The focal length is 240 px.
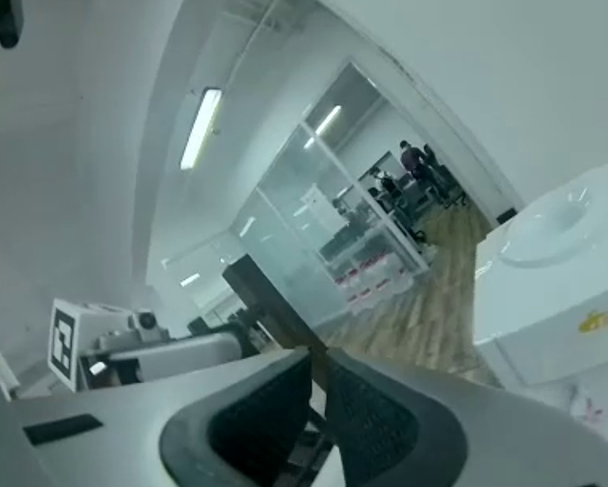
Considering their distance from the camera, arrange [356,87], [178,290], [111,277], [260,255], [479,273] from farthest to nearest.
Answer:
[260,255]
[178,290]
[111,277]
[356,87]
[479,273]

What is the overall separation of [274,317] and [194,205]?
11.383 feet

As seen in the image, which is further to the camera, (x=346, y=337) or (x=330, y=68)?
(x=346, y=337)

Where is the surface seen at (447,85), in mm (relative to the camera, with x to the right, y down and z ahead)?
(338, -372, 451)

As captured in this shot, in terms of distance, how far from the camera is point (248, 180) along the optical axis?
11.167 ft

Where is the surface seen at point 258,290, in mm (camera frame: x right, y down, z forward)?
(-247, 256, 1292)

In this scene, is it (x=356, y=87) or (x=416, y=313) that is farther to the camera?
(x=356, y=87)

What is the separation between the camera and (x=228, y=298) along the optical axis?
12.323 feet

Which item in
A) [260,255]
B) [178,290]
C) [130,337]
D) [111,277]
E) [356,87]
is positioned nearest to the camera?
[130,337]

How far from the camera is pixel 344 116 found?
8.506 feet

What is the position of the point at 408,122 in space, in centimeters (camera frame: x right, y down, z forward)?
(103.2, -119.2, 209.6)

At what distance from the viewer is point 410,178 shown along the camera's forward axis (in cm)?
340.5

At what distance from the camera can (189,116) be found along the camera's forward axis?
2.465m

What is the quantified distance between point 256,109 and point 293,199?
4.220 ft

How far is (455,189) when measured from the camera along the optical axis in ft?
11.011

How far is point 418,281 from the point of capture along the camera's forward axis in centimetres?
252.7

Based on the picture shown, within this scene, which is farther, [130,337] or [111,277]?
[111,277]

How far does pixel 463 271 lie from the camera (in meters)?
1.926

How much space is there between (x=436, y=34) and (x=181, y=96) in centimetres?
125.5

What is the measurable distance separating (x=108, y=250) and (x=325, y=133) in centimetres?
288.6

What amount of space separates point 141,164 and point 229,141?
2158 mm

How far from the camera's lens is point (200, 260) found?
379.5 cm

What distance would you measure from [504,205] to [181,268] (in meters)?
4.234
